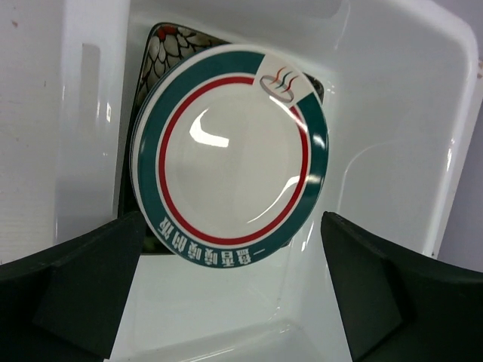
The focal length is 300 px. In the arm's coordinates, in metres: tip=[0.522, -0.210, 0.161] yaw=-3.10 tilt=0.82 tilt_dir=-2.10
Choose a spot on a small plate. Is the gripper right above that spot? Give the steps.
Small plate: pixel (230, 152)
Spot straight below the gripper: (172, 181)
Offset right in the image ≈ 0.057 m
Offset up in the image ≈ 0.019 m
Image right, in the arm's axes = (cos(yaw), sin(yaw)) = (cos(-3.10), sin(-3.10)) = (-0.999, -0.042)
Image up, in the arm's axes = (-sin(yaw), cos(yaw)) = (0.042, -0.999)
Move = offset right × image right + offset up × image up = 0.057 × (-0.999, -0.042) + 0.019 × (0.042, -0.999) = (-0.056, -0.021) m
New position = tip + move = (0.522, -0.210) + (-0.056, -0.021) = (0.466, -0.231) m
Length of the move = √((-0.056)² + (-0.021)²) = 0.060 m
Lined up (within 0.02 m)? 0.060 ≥ 0.02, so no
